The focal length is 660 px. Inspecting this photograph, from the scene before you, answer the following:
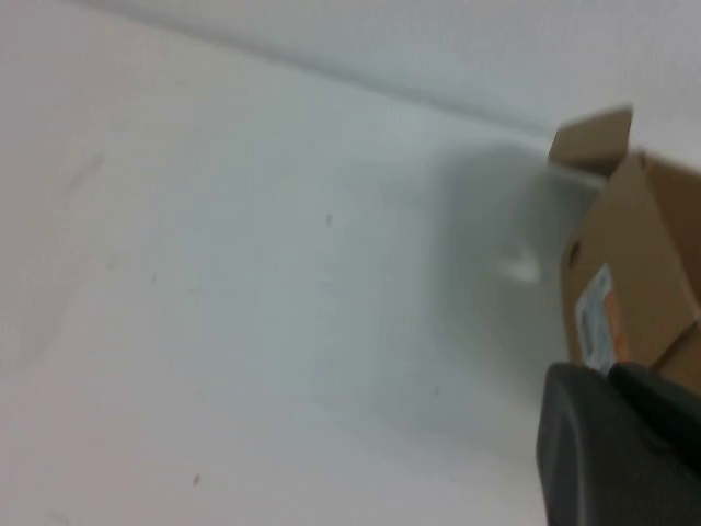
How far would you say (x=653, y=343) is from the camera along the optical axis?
1.287 ft

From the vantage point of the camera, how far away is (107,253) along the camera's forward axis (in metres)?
0.455

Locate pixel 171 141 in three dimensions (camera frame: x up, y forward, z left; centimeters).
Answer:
(11.7, 57.2, 15.0)

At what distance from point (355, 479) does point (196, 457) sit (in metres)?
0.088

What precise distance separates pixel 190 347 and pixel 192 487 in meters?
0.095

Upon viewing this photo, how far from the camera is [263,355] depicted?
0.422m

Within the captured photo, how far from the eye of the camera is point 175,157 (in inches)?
21.95

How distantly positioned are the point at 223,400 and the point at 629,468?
1.101ft

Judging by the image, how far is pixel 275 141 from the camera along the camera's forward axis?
2.016 feet

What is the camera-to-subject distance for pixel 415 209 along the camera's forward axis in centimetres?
59.3

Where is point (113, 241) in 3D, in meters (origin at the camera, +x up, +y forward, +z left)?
(0.025, 0.464, 0.162)

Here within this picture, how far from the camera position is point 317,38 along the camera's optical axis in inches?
28.53

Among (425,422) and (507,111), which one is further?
(507,111)

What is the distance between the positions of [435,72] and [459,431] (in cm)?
45.5

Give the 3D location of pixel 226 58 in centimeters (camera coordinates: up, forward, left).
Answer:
(23.3, 71.1, 12.8)

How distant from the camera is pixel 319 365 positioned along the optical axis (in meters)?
0.428

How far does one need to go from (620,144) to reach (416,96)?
28.6 cm

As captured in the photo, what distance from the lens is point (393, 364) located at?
44.5 centimetres

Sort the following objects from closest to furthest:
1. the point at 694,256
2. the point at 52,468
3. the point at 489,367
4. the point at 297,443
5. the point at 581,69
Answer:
the point at 52,468, the point at 297,443, the point at 489,367, the point at 694,256, the point at 581,69

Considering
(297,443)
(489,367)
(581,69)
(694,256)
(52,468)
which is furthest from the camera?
(581,69)

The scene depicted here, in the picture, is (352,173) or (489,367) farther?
(352,173)

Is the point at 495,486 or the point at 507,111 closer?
the point at 495,486

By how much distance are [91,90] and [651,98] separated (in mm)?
574
